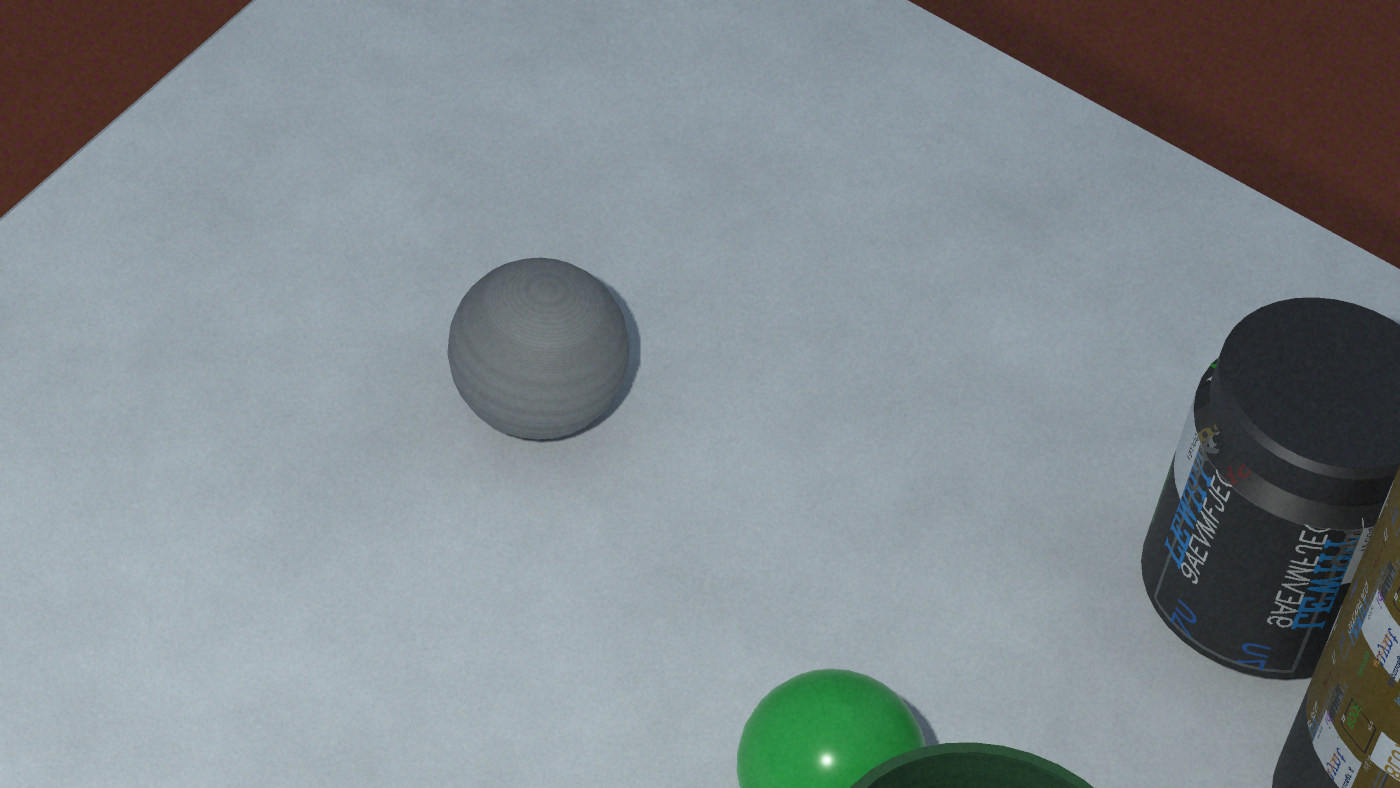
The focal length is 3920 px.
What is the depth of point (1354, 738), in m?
1.028
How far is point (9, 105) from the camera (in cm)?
204.5
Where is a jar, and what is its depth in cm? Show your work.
Position in the image: (1277, 485)
Opposite edges: (1216, 662), (1342, 301)
Size in the image = sqrt((1342 - 1216)^2 + (662 - 301)^2) = 382 px
Real size ≈ 10.9 cm
Depth = focal length * real size / size in the image = 3920 * 10.9 / 382 = 111.9 cm
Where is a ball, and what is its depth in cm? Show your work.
Position in the image: (538, 348)
Opposite edges: (457, 308), (619, 389)
Size in the image = sqrt((619 - 457)^2 + (389 - 308)^2) = 181 px
Real size ≈ 5.1 cm
Depth = focal length * real size / size in the image = 3920 * 5.1 / 181 = 110.5 cm
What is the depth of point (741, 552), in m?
1.120
